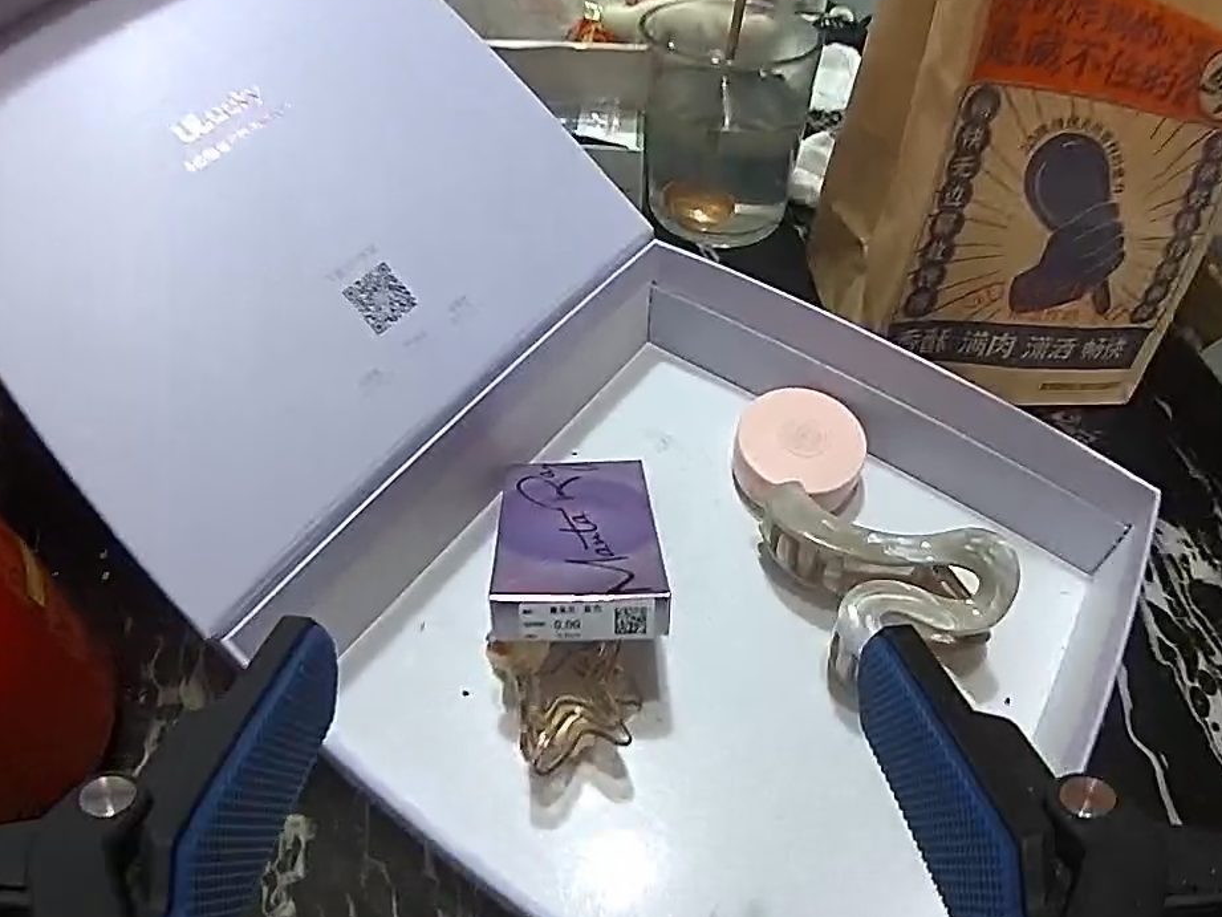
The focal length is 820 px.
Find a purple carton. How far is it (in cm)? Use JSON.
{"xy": [581, 569], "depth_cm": 23.2}
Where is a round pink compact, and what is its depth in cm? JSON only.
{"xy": [803, 438], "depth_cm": 29.8}
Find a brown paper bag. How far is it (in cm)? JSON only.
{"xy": [1075, 43], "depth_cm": 21.2}
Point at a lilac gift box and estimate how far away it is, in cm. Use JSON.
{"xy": [279, 258], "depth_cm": 24.6}
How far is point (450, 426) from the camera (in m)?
0.262
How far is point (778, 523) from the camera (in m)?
0.264
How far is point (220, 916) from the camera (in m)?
0.067
